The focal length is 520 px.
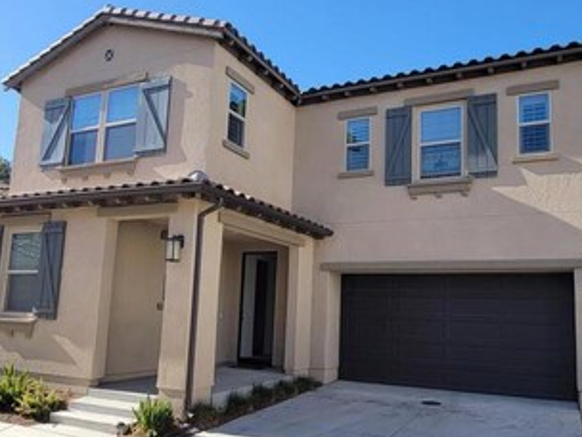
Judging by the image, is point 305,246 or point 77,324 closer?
point 77,324

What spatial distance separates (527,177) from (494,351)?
12.2 ft

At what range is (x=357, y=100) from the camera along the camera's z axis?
12.6m

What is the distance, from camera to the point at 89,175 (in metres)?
11.6

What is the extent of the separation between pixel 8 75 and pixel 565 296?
1363 centimetres

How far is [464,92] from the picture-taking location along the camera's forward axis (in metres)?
11.3

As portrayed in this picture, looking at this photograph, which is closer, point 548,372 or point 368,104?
point 548,372

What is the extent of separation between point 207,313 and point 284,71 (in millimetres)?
6444

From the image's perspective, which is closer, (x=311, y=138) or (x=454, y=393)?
(x=454, y=393)

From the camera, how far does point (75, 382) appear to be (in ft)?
32.1

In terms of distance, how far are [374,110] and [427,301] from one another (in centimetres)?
464

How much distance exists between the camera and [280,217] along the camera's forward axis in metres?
10.4

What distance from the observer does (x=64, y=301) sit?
1025 cm

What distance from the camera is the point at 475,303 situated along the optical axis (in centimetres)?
1093

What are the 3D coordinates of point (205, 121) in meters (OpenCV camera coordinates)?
(-1.60, -1.85, 10.31)

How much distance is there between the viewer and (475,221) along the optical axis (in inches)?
425

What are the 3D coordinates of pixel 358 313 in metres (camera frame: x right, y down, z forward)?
(1.65, 2.25, 12.17)

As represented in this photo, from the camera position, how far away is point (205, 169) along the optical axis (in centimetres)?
1012

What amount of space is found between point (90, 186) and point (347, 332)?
6.55 meters

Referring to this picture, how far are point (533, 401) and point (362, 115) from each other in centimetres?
730

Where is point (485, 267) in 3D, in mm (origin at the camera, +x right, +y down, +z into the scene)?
(4106, 1024, 10606)
